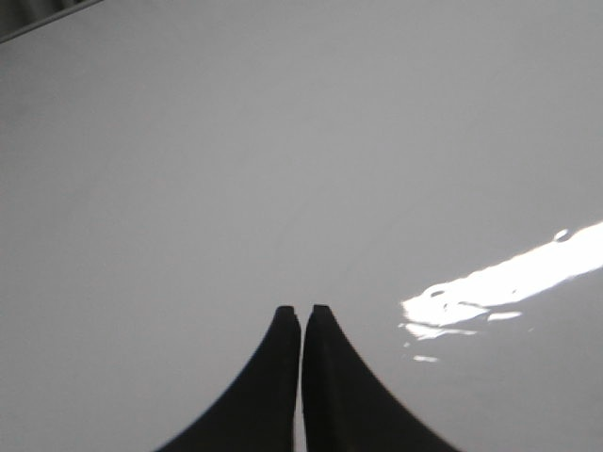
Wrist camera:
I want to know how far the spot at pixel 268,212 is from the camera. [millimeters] 357 millimeters.
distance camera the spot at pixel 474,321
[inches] 10.2 inches.
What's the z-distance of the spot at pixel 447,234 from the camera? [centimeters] 29.5 centimeters.
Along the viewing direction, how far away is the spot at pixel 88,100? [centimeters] 56.5 centimeters.
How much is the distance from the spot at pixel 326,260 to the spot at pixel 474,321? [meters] 0.100 meters.
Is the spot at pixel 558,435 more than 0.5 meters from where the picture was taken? No.
